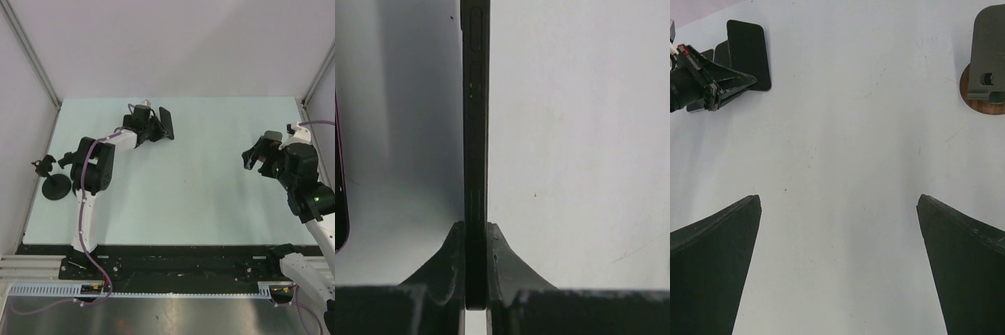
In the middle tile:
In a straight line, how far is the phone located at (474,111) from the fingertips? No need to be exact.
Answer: 0.07 metres
